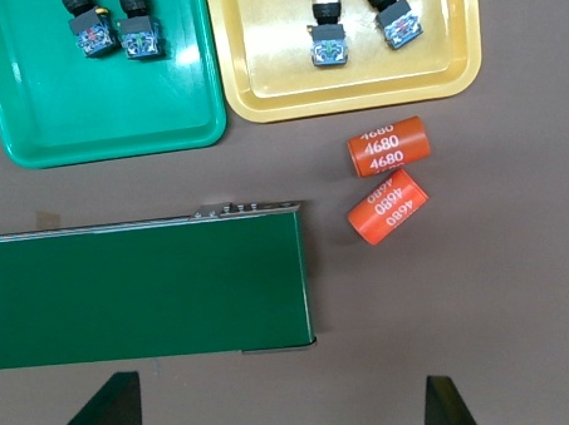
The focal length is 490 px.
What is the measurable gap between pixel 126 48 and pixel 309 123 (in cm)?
20.6

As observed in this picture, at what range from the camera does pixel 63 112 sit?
567 mm

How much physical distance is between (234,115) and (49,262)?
253 millimetres

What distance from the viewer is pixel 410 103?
0.52 meters

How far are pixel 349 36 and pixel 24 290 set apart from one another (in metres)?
0.45

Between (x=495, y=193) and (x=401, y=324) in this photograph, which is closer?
(x=495, y=193)

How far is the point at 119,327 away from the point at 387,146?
0.35m

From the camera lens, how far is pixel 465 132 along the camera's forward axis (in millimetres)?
522

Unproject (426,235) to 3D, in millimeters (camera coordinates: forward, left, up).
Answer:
(556, -166, -26)

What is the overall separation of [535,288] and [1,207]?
0.65 m

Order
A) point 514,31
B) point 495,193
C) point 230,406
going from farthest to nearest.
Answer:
1. point 230,406
2. point 495,193
3. point 514,31

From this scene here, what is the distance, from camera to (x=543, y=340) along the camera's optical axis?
1.872 ft

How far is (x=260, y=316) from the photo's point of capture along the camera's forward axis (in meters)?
0.53

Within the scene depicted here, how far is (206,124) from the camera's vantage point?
0.55m

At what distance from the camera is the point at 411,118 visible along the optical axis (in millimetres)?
505

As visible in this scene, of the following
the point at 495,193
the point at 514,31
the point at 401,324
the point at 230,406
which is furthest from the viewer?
the point at 230,406

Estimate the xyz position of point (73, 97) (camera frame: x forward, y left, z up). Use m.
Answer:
(0.562, 0.236, 0.130)

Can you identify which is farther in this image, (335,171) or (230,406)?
(230,406)

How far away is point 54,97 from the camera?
0.56 meters

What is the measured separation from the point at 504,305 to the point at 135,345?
43.0 centimetres

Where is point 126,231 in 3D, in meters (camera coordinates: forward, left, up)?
(0.517, 0.163, -0.020)

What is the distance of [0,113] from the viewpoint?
1.809ft

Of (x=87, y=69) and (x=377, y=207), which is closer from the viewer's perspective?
(x=377, y=207)
